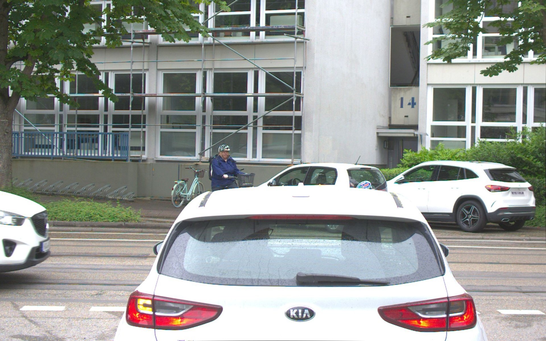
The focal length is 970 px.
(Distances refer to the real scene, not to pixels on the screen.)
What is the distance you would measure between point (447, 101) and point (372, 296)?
33.6 meters

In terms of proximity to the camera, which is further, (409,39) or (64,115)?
(409,39)

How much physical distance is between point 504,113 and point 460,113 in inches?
94.6

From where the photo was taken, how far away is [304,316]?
404cm

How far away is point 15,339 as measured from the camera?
8631 millimetres

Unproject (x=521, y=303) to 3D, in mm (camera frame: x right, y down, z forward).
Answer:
(2823, 1530, 10997)

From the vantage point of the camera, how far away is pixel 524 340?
895 cm

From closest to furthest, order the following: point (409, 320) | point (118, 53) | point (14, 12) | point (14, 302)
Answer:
point (409, 320)
point (14, 302)
point (14, 12)
point (118, 53)

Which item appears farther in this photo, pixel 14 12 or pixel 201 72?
pixel 201 72

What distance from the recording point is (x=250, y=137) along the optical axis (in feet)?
101

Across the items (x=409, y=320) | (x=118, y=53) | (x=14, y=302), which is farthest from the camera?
(x=118, y=53)

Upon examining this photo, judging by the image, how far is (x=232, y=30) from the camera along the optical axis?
30528 mm

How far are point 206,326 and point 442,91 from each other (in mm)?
32082

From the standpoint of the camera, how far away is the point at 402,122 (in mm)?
36699

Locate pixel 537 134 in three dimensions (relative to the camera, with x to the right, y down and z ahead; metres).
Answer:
(9.26, -1.11, 33.94)

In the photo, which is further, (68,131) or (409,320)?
(68,131)

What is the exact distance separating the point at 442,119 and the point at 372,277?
32.0 meters

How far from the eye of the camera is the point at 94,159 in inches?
1223

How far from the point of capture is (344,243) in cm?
441

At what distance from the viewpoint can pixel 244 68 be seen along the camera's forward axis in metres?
30.8

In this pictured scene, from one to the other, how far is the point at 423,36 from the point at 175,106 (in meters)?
15.3

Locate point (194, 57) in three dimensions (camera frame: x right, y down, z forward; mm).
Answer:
(-2473, -3521, 31430)

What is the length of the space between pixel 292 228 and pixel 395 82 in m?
32.8
